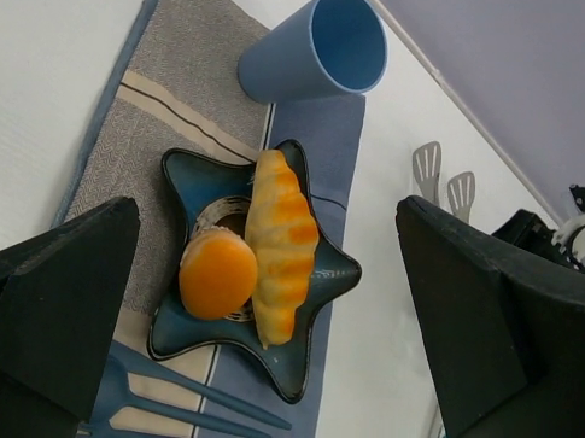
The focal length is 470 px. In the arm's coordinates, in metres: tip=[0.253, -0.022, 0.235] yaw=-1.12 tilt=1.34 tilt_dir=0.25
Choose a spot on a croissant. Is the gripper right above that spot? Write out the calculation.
Croissant: at (280, 229)
Spot straight below the gripper: (62, 276)
Error right in the picture ≈ 0.129 m
Error up in the picture ≈ 0.037 m
Picture right, in the arm's axes = (cos(yaw), sin(yaw)) = (cos(-1.12), sin(-1.12)) = (0.436, -0.900)
Picture up, in the arm's axes = (-sin(yaw), cos(yaw)) = (0.900, 0.436)
Move = error right * picture right + error up * picture up = 0.129 * (0.436, -0.900) + 0.037 * (0.900, 0.436) = (0.090, -0.100) m
New position = tip + move = (0.253, -0.022) + (0.090, -0.100) = (0.343, -0.122) m
Distance to move = sqrt(0.090^2 + (-0.100)^2) = 0.135 m
Lined up (within 0.02 m)? 0.135 >= 0.02, so no
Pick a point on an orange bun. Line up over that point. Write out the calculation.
Orange bun: at (218, 268)
Spot straight below the gripper: (62, 276)
Error right in the picture ≈ 0.081 m
Error up in the picture ≈ 0.005 m
Picture right, in the arm's axes = (cos(yaw), sin(yaw)) = (cos(-1.12), sin(-1.12)) = (0.436, -0.900)
Picture up, in the arm's axes = (-sin(yaw), cos(yaw)) = (0.900, 0.436)
Move = error right * picture right + error up * picture up = 0.081 * (0.436, -0.900) + 0.005 * (0.900, 0.436) = (0.040, -0.071) m
New position = tip + move = (0.253, -0.022) + (0.040, -0.071) = (0.293, -0.093) m
Distance to move = sqrt(0.040^2 + (-0.071)^2) = 0.081 m
Already lined up (within 0.02 m)? 0.081 >= 0.02, so no
